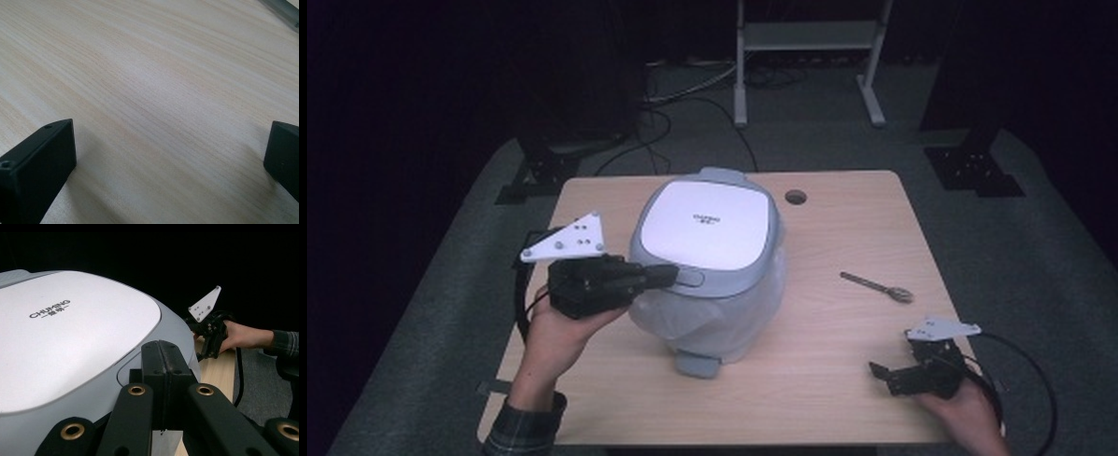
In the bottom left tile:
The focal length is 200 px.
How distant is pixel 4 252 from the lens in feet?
3.259

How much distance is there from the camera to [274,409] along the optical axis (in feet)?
3.967

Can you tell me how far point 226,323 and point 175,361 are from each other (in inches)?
17.20

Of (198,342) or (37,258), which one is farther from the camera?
(37,258)

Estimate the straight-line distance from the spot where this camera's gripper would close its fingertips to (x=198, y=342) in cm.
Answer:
47.1

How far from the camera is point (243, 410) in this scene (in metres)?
1.183

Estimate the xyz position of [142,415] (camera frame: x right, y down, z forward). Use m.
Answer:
(-0.002, 0.021, 0.061)

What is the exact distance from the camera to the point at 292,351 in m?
0.461

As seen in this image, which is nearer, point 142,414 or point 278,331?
point 142,414

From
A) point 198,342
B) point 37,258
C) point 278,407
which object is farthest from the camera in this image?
point 278,407

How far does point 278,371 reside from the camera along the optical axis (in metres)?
0.488

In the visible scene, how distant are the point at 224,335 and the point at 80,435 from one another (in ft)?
1.543

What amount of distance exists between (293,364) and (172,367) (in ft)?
1.663

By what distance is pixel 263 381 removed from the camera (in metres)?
1.372

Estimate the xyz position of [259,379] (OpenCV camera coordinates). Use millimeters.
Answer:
(735, 235, 1389)

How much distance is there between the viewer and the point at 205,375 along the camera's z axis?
0.475 m

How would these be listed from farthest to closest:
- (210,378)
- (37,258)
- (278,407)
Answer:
(278,407)
(37,258)
(210,378)

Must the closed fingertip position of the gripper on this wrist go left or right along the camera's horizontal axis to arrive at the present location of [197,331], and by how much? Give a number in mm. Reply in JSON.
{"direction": "right", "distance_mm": 116}

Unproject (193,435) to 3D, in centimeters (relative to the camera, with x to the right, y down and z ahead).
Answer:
(1.6, 3.3, 7.4)

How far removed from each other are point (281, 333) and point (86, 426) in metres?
0.527

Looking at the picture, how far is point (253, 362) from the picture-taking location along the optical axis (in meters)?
1.516

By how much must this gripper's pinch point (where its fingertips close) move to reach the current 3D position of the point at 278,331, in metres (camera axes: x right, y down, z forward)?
(0.296, -0.037, 0.368)

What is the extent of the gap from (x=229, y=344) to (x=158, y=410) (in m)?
0.433

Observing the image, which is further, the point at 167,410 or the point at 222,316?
the point at 222,316

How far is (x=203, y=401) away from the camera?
6.8 centimetres

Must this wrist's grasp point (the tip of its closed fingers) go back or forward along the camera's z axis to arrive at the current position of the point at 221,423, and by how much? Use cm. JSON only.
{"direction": "back", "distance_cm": 5.6}

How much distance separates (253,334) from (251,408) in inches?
35.53
